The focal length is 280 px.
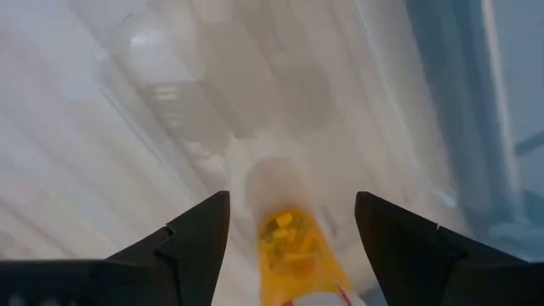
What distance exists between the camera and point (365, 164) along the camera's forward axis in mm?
160

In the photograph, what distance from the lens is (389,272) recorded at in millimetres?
82

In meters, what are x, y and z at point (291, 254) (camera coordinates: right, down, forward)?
(0.010, 0.048, 0.131)

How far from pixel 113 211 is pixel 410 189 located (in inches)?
6.91

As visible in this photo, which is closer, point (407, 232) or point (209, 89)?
point (407, 232)

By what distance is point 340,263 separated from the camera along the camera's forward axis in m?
0.188

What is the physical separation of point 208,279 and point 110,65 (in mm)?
102

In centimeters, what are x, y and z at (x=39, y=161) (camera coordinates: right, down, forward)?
(-11.4, 0.3, 13.5)

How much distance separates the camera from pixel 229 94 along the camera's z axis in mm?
134

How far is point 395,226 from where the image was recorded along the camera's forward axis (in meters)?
0.078

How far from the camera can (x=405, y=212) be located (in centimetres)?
8.4

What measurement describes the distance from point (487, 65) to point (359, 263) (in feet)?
0.466

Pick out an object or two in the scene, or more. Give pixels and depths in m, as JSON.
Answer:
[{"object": "orange translucent bottle", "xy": [292, 242], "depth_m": 0.139}]

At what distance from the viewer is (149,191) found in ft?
0.492

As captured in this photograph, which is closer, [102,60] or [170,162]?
[102,60]

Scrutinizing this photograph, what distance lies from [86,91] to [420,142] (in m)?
0.177

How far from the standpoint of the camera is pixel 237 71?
13.0 cm
